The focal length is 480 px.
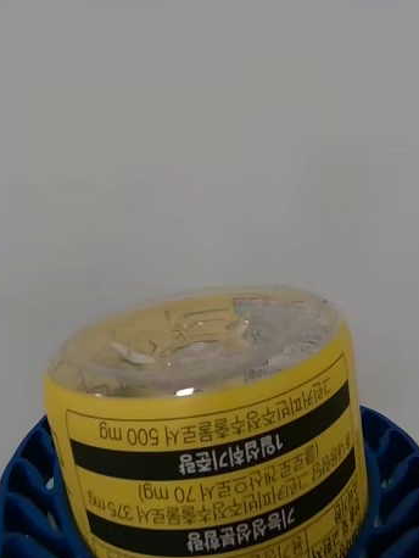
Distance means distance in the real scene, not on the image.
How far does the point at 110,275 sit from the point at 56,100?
14.1cm

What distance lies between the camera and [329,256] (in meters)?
0.357

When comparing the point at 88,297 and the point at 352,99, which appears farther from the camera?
the point at 88,297

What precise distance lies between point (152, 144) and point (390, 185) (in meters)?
0.176

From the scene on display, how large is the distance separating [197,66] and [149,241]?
0.136 metres

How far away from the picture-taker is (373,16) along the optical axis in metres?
0.309

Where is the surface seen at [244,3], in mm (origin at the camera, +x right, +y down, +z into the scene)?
(24, -192, 319)

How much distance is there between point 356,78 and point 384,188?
0.079m

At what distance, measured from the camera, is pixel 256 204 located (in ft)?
1.167

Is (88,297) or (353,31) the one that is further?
(88,297)

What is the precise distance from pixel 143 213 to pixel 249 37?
0.150 m

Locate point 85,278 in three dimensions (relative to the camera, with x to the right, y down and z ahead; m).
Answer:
(-0.101, -0.001, 0.394)

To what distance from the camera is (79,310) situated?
40.6cm

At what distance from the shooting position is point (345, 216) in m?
0.347

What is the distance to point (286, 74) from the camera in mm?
327

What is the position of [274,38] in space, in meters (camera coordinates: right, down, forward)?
(0.045, -0.168, 0.322)

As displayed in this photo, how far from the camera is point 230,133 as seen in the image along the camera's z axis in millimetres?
344

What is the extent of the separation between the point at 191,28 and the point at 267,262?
0.587 feet

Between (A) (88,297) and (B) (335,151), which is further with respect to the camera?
(A) (88,297)

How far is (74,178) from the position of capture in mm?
369

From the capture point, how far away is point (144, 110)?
34.9cm
